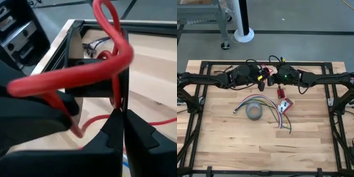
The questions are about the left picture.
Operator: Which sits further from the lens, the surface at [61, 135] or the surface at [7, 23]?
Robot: the surface at [61, 135]
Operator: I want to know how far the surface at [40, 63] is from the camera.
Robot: ~25 inches
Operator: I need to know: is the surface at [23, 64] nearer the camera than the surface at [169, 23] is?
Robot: yes
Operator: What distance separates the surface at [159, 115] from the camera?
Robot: ~10 inches
